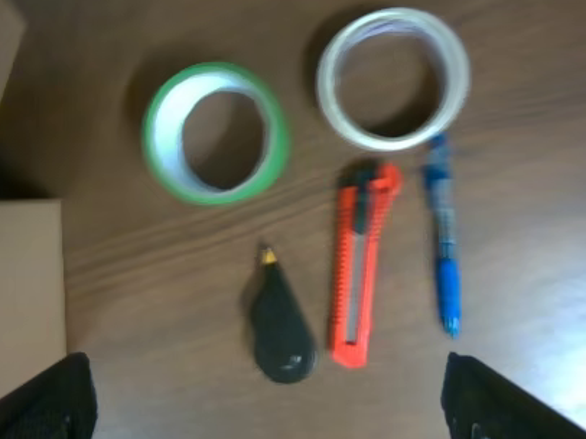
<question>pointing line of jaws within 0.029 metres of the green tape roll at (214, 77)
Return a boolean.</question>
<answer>False</answer>
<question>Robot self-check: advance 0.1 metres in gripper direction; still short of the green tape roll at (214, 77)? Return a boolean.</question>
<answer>True</answer>
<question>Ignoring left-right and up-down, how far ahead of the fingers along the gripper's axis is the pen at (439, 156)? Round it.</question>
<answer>0.24 metres</answer>
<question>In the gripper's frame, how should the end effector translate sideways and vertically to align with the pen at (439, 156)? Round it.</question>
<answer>Right: 0.11 metres, down: 0.03 metres</answer>
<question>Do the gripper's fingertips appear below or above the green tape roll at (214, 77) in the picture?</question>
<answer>Below</answer>
